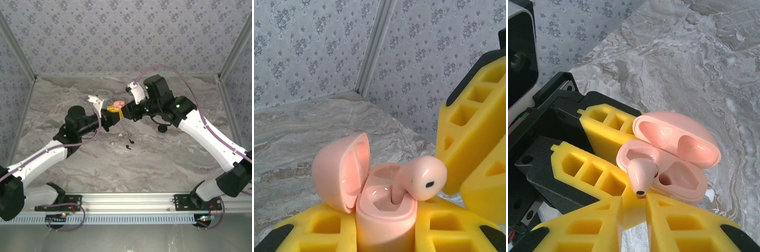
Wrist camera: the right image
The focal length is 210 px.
Query: Give the lateral move that would center the gripper on the earbud near [641, 176]. (in cm) Number only. Use signs: + is right.
Result: +0.3
